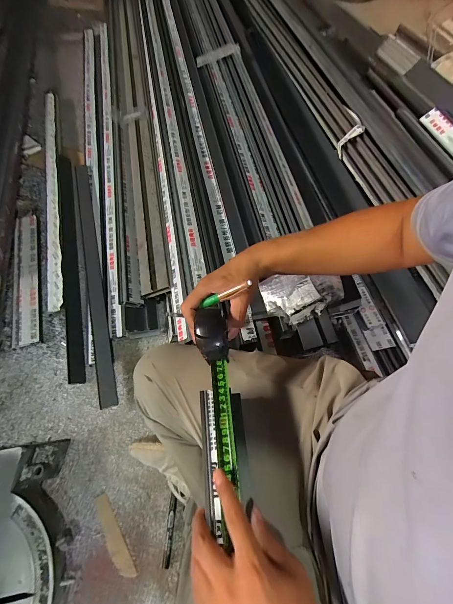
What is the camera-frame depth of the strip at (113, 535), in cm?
58.1
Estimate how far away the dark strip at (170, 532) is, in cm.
59.0
